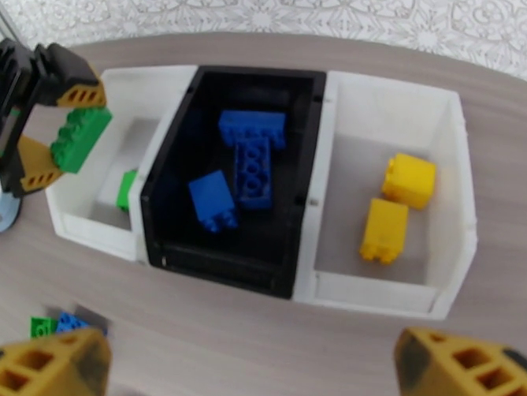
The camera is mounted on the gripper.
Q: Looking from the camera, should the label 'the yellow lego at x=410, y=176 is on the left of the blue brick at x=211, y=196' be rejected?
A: Yes
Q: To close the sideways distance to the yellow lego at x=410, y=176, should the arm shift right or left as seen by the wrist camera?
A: Right
